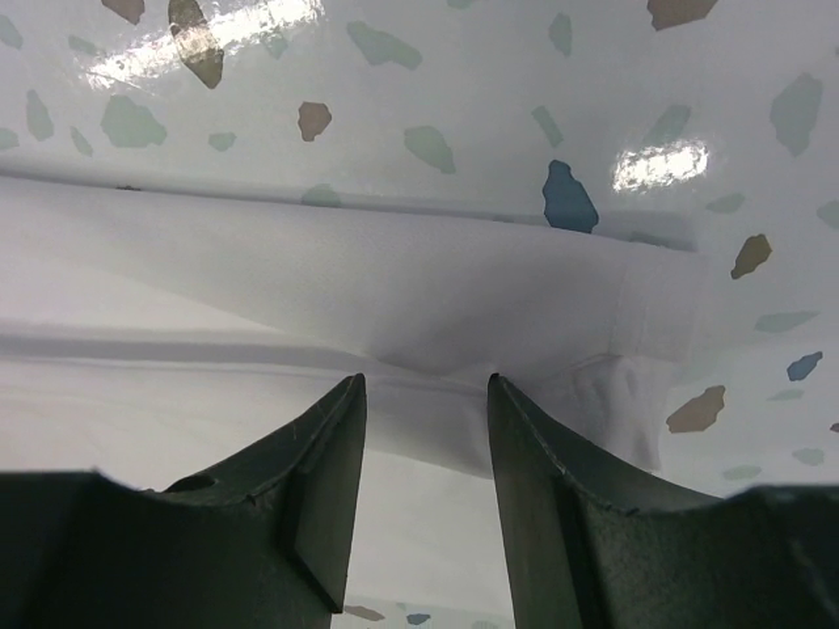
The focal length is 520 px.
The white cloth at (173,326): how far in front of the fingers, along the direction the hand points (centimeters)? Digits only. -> 3.5
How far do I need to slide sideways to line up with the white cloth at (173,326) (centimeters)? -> left 9.1
